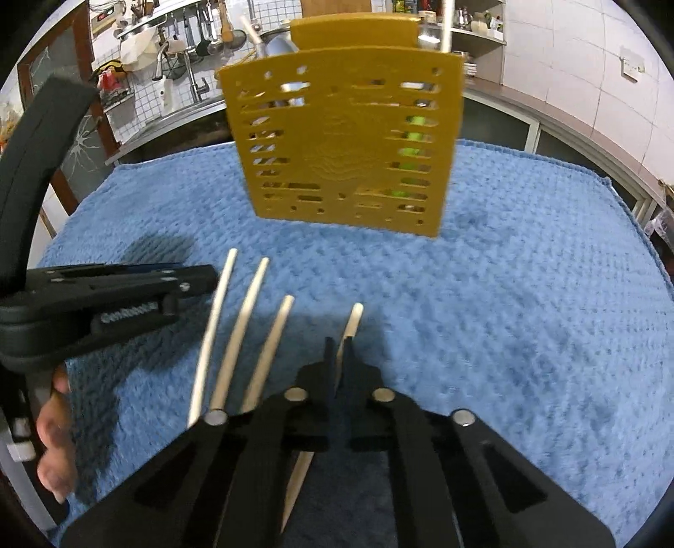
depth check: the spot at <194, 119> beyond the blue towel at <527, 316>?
yep
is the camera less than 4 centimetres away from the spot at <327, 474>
nope
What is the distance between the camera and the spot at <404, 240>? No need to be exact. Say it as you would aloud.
eighteen centimetres
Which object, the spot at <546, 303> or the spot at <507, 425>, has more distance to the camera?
the spot at <546, 303>
